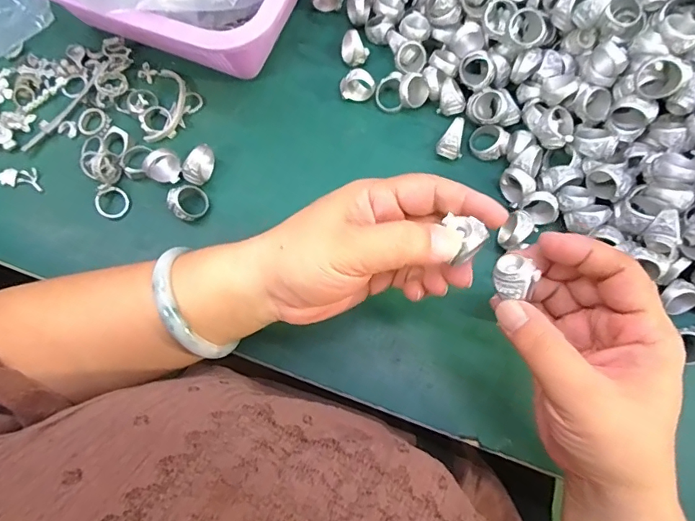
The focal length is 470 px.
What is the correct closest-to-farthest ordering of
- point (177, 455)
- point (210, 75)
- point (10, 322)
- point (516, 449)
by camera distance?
point (177, 455) → point (10, 322) → point (516, 449) → point (210, 75)

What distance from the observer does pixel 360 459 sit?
0.217 m

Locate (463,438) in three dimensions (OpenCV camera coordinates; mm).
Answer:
(76, 117, 305)

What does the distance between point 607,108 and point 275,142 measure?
24.8cm

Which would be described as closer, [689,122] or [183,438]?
[183,438]

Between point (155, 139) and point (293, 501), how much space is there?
0.288 meters

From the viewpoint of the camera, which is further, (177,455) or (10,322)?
(10,322)

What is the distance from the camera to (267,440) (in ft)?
0.687

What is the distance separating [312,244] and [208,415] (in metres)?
0.092

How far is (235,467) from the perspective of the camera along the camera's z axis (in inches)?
7.45

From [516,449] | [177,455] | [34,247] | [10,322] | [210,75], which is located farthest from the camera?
[210,75]

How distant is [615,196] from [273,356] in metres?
0.257

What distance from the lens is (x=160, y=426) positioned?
0.648ft

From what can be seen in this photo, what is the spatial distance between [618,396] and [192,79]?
0.367 meters

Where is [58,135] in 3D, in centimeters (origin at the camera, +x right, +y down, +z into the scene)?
(-22.7, -9.8, 36.5)

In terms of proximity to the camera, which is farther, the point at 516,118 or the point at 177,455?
the point at 516,118

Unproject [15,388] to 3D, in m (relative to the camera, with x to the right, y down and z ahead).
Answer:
(-0.163, 0.063, 0.228)

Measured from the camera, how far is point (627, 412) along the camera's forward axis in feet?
0.662

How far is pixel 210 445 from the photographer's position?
0.196 m

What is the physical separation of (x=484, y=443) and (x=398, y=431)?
0.070m

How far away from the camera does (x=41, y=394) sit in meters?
0.239

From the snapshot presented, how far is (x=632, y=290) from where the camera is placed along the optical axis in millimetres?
212

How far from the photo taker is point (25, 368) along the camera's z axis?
0.244 meters
